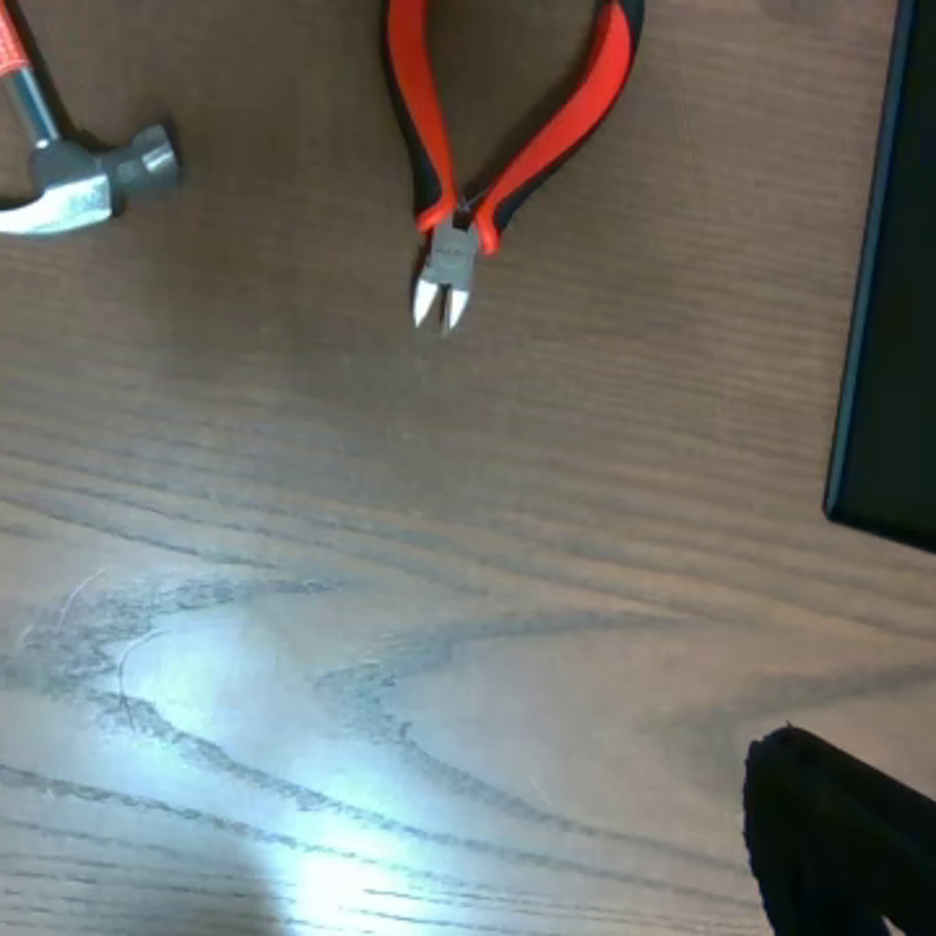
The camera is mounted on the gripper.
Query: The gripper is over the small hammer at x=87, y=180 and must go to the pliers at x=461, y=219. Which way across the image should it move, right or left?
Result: Right
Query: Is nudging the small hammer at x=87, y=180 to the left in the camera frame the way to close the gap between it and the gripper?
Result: No
